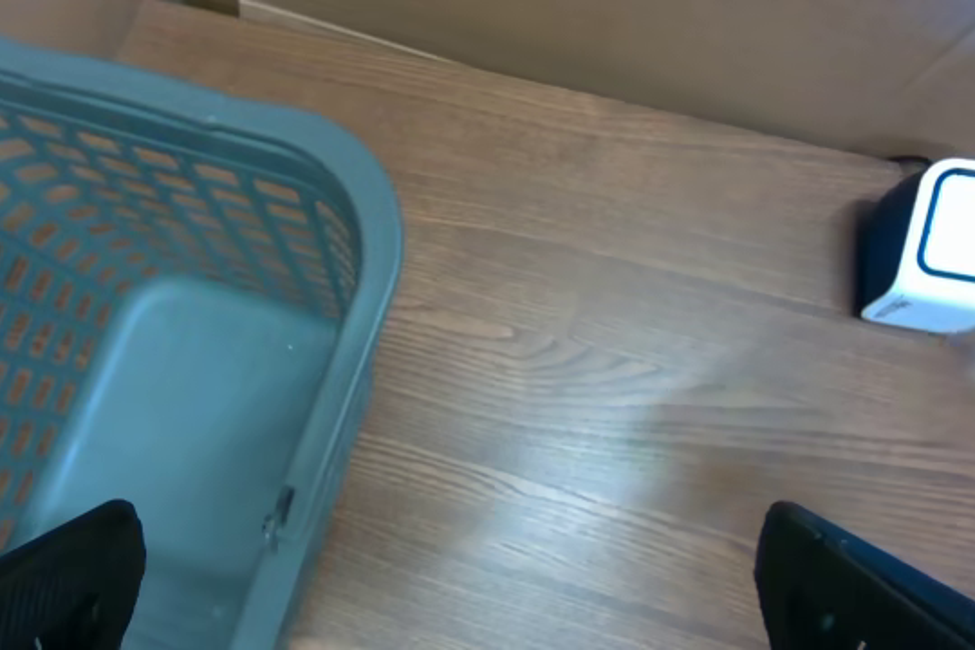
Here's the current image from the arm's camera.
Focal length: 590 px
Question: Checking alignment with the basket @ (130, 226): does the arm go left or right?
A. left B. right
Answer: A

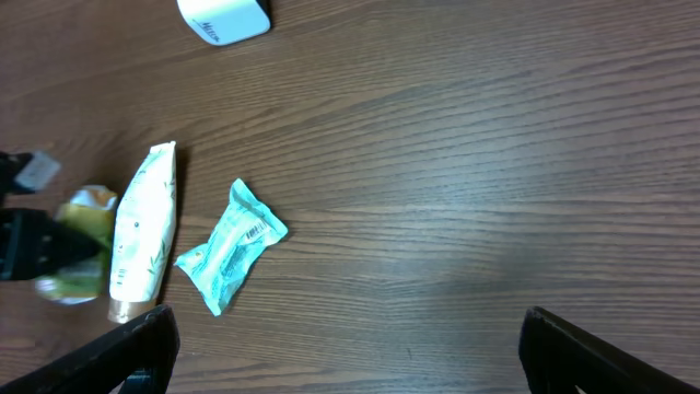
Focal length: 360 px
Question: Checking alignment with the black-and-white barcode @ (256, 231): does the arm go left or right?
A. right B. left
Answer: B

